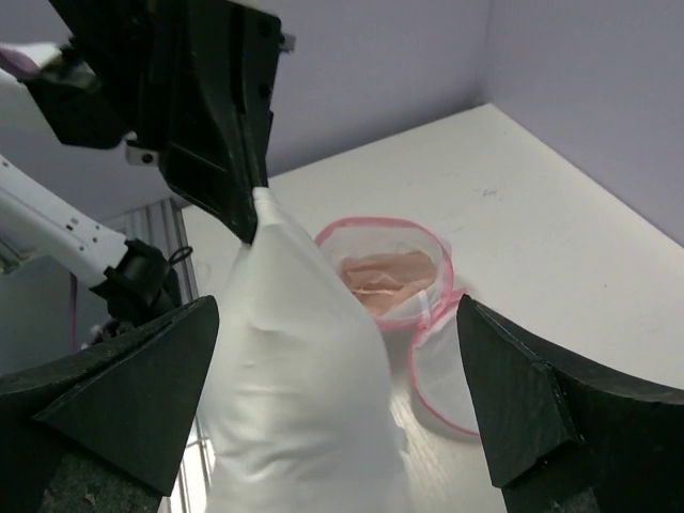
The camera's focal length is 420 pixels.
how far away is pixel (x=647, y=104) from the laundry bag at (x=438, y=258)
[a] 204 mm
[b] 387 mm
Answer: [b]
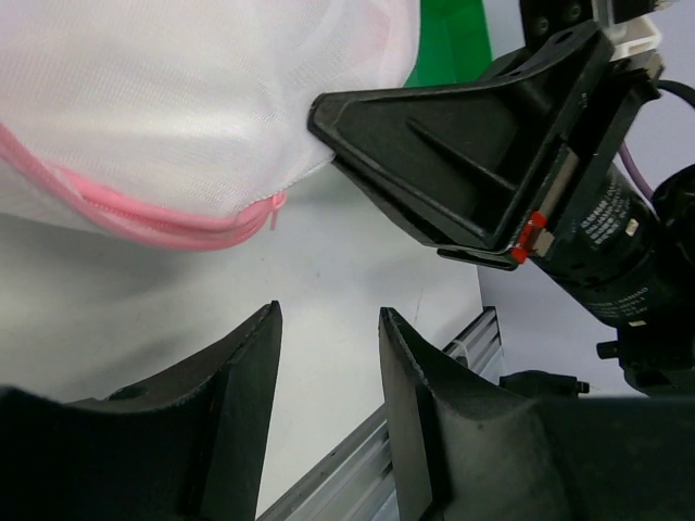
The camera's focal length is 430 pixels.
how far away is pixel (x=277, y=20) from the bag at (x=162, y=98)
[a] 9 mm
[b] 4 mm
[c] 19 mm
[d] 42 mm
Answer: [d]
